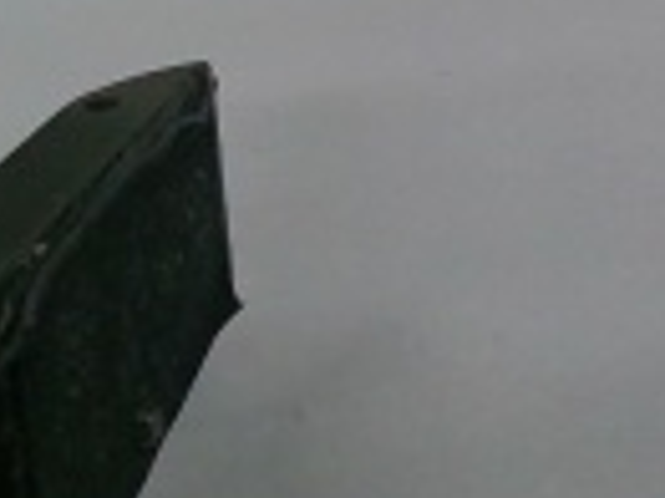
[request] Check whether the distance from the camera to the spot at (x=596, y=449) is below 60 millimetres. Answer yes or no.
[reply] No.
[request] Check which of the spot at (x=494, y=429) and the spot at (x=286, y=43) is farther from the camera.
[reply] The spot at (x=286, y=43).
[request] Is the spot at (x=373, y=114) more than 80 millimetres from where the picture was taken? Answer yes or no.
[reply] Yes.
[request] Let me check the distance from the spot at (x=373, y=114) to the spot at (x=286, y=43).
[reply] Approximately 19 millimetres.
[request] need distance the spot at (x=596, y=449) to the spot at (x=368, y=7)
[reply] Approximately 73 millimetres.
